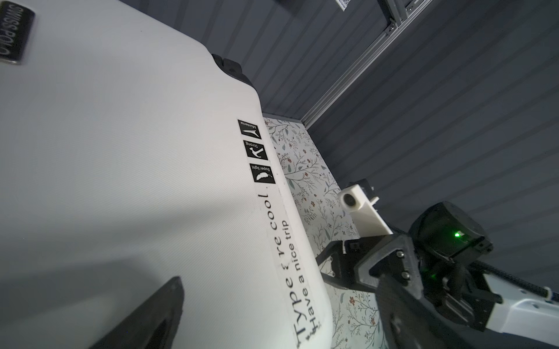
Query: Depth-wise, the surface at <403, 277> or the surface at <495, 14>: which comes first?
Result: surface at <403, 277>
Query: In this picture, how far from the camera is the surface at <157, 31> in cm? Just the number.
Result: 19.6
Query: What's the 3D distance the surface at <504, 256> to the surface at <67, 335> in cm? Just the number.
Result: 83.9
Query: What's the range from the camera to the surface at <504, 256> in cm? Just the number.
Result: 52.8
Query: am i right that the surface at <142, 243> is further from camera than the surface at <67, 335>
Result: yes
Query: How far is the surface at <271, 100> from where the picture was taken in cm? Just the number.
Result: 69.3
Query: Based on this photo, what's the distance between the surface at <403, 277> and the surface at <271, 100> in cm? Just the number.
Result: 62.1
